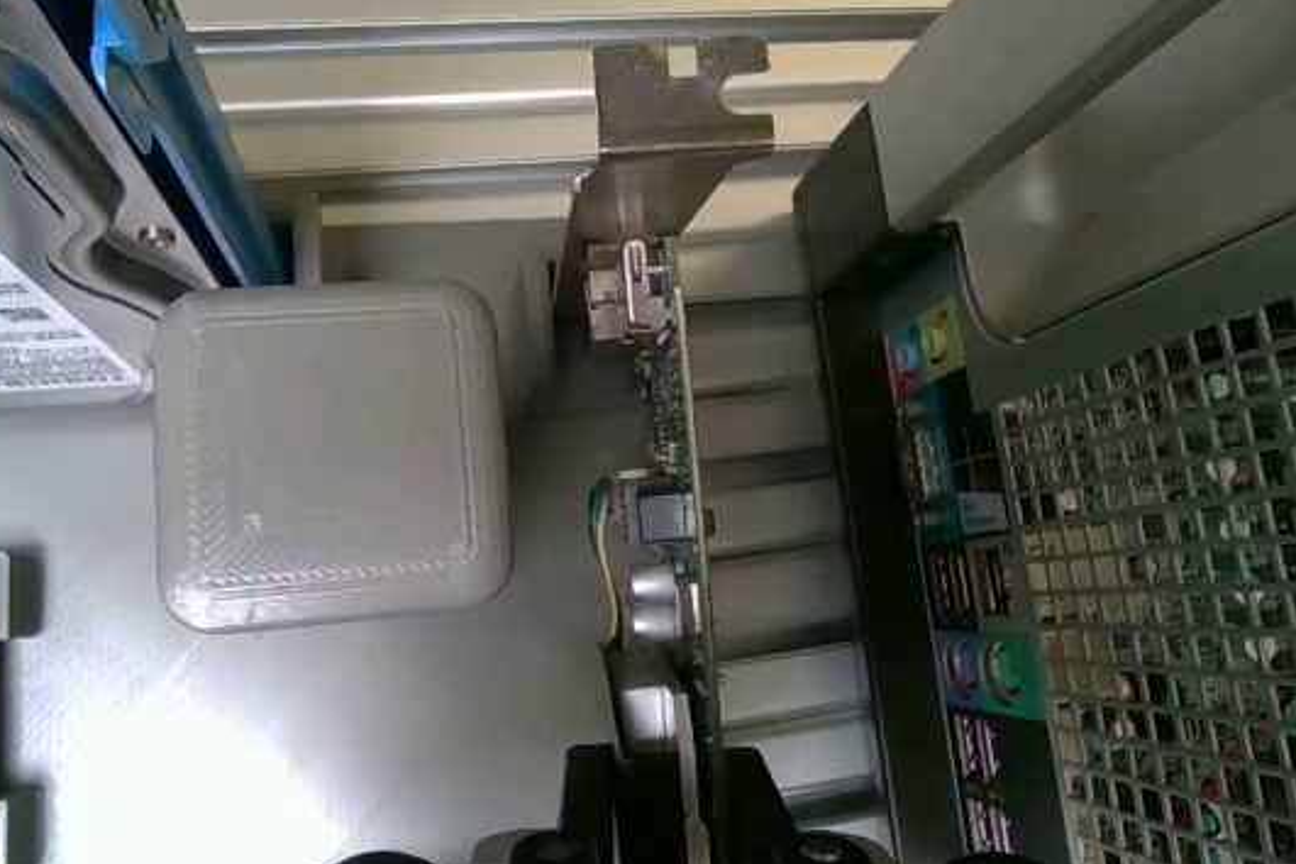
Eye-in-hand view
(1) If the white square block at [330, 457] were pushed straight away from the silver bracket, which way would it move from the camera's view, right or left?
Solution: left
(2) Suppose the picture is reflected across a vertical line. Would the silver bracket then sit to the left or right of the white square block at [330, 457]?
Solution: left
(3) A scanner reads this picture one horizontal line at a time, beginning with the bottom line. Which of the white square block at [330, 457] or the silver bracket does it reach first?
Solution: the white square block
